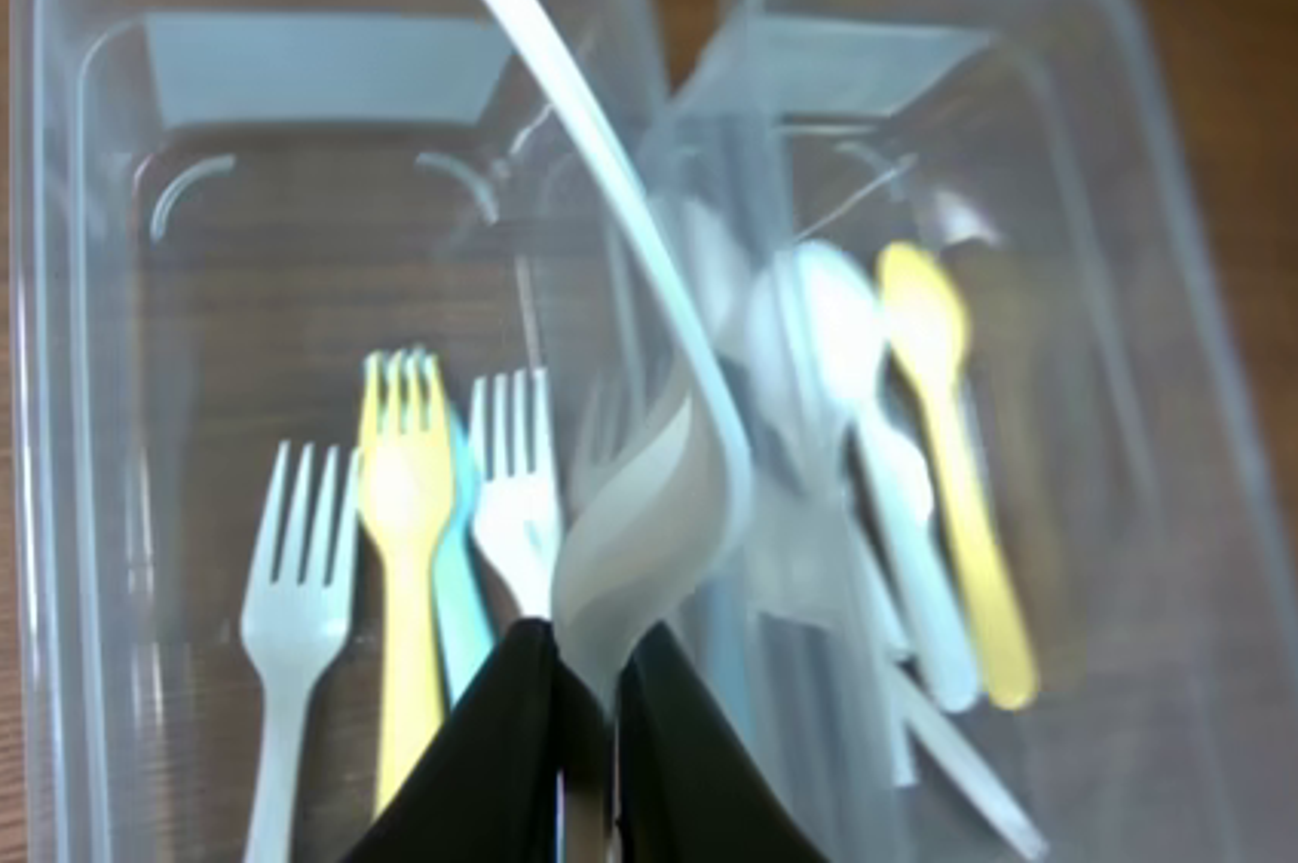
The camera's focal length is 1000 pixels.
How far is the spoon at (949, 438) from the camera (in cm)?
33.5
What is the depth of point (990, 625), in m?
0.33
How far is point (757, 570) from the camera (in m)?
0.31
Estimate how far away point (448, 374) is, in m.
0.30
